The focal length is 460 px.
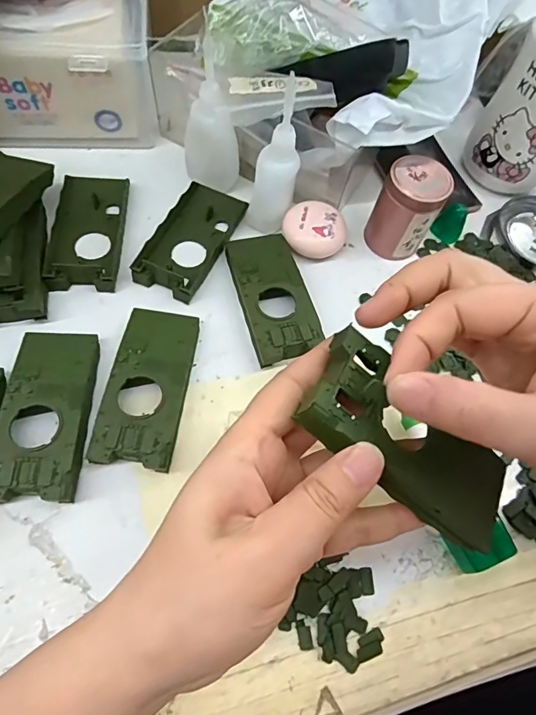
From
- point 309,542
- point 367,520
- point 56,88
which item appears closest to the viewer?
point 309,542

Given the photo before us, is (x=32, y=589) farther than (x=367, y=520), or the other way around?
(x=32, y=589)

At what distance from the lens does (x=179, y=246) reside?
347 millimetres

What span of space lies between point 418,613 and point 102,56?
408 mm

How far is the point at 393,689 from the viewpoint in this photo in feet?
0.779

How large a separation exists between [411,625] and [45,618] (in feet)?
0.639

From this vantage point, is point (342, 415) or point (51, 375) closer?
point (342, 415)

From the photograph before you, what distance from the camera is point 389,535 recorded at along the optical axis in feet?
0.640

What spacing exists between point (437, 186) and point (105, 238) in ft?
0.795

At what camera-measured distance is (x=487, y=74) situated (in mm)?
455

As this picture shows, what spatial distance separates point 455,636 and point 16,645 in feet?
0.756

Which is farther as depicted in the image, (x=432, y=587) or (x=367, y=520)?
(x=432, y=587)

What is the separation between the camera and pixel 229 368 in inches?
12.16

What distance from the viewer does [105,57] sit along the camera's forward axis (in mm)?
319

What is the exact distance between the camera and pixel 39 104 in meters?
0.347

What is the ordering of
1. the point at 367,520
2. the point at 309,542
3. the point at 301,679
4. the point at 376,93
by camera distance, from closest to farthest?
the point at 309,542 < the point at 367,520 < the point at 301,679 < the point at 376,93

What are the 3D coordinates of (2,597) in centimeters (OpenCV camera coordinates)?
(-13.8, 12.5, 23.8)

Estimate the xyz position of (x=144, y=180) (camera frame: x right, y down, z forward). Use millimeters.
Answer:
(-102, -146, 377)

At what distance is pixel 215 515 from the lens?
0.516 feet

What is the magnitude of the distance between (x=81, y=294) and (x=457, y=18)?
0.335m

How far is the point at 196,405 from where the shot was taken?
0.296 metres

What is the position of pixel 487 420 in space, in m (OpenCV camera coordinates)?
(0.072, 0.021, 0.150)

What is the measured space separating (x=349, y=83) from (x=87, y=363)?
255mm
